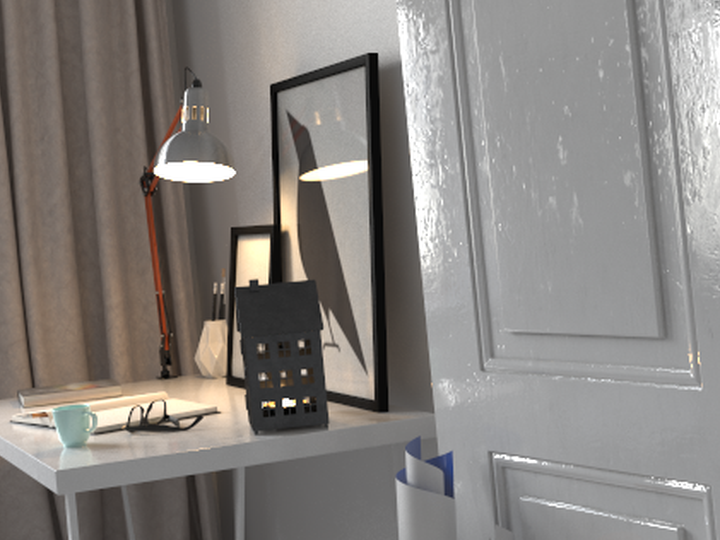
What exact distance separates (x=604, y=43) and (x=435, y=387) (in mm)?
618

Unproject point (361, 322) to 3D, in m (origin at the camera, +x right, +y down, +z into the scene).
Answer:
(0.00, 0.09, 2.67)

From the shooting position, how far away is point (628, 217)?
186 cm

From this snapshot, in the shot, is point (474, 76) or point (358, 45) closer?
point (474, 76)

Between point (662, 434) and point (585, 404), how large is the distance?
0.45 feet

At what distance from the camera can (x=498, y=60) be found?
204 cm

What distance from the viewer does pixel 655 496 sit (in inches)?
74.3

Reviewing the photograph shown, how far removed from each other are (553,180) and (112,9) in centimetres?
191

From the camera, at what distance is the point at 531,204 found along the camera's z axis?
201cm

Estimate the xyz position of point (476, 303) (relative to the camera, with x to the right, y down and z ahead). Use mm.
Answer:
(162, 46, 2143)

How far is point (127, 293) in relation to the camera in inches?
140

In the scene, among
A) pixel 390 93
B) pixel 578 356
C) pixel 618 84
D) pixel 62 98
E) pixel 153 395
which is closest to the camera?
pixel 618 84

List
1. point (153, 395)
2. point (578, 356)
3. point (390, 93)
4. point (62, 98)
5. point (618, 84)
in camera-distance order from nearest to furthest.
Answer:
point (618, 84)
point (578, 356)
point (390, 93)
point (153, 395)
point (62, 98)

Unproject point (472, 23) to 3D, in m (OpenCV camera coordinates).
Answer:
(0.16, -0.34, 2.09)

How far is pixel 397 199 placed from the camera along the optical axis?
2.67m

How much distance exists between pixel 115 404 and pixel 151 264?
787mm

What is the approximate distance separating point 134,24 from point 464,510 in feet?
5.90

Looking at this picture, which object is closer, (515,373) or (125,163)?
(515,373)

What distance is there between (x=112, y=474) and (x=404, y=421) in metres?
0.49

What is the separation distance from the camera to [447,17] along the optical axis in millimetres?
2125

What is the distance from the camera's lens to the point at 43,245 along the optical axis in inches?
138

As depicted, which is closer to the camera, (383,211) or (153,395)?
(383,211)

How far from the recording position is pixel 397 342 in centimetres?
273
